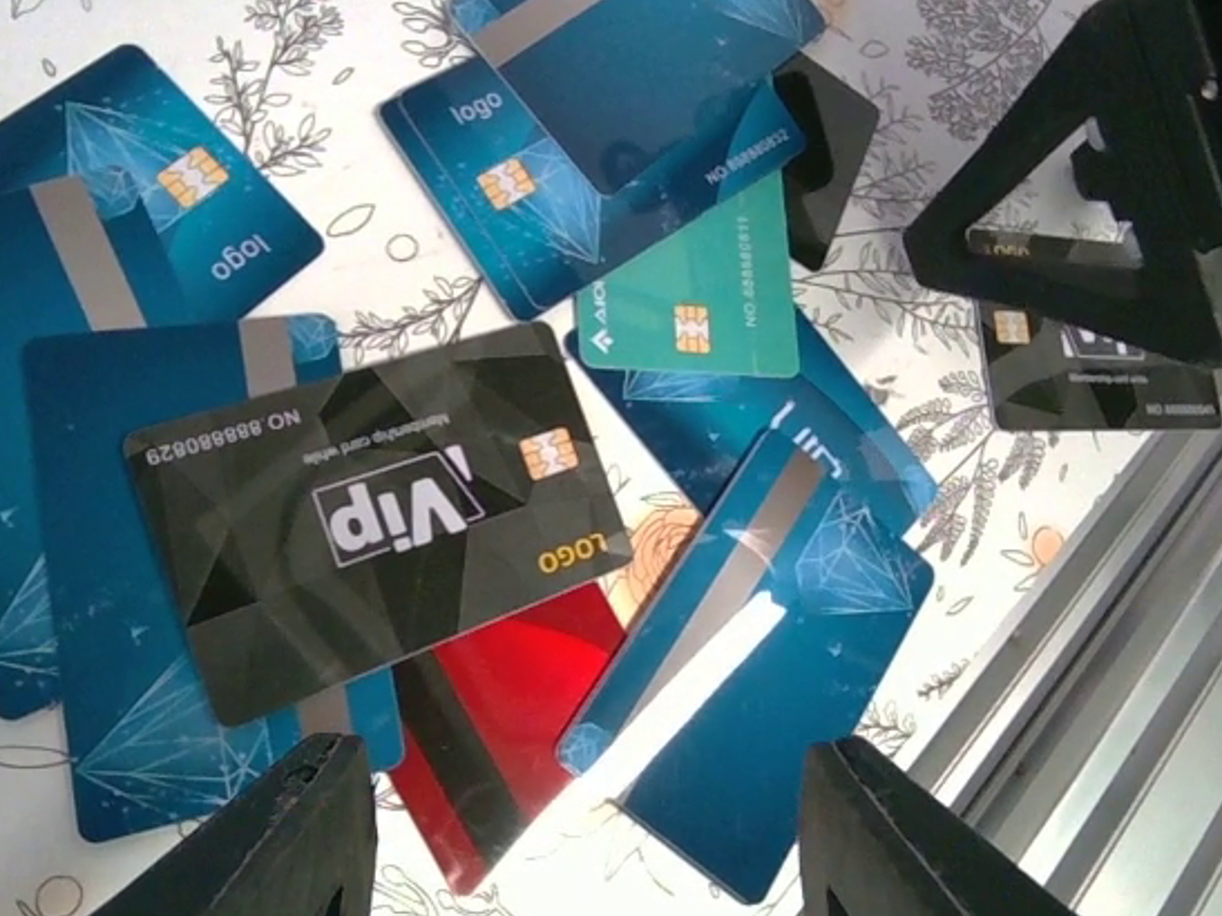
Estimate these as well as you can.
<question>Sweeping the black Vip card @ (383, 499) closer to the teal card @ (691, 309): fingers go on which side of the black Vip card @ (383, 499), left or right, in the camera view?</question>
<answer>left</answer>
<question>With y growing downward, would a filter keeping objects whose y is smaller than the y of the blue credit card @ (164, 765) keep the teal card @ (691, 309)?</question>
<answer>yes</answer>
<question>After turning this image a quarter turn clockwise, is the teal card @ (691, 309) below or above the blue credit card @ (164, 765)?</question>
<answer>below</answer>
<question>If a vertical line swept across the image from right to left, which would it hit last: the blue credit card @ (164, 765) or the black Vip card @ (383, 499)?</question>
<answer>the blue credit card</answer>
